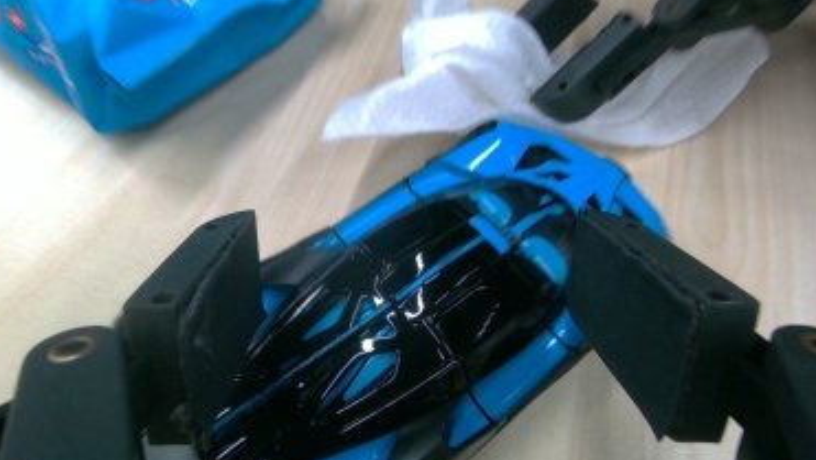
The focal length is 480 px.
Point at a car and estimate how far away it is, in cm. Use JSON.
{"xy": [416, 335], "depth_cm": 10.2}
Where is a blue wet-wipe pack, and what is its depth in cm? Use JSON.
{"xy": [130, 23], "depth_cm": 14.2}
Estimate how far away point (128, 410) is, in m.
0.052
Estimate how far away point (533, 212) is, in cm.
12.7
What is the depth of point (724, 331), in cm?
6.2
